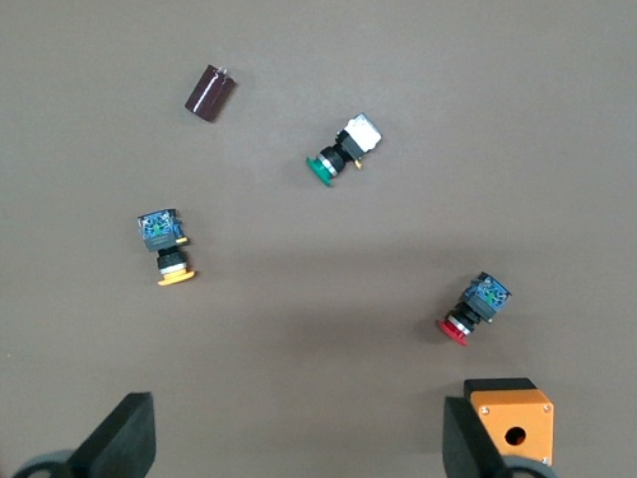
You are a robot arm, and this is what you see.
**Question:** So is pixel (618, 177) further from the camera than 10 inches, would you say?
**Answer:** yes

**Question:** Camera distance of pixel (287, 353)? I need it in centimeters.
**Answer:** 56.6 centimeters

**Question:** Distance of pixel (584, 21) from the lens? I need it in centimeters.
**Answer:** 50.1 centimeters

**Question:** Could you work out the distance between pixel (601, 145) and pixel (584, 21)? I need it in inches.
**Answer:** 5.2 inches

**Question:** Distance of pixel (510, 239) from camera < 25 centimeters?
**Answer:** no

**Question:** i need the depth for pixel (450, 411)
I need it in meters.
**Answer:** 0.140 meters

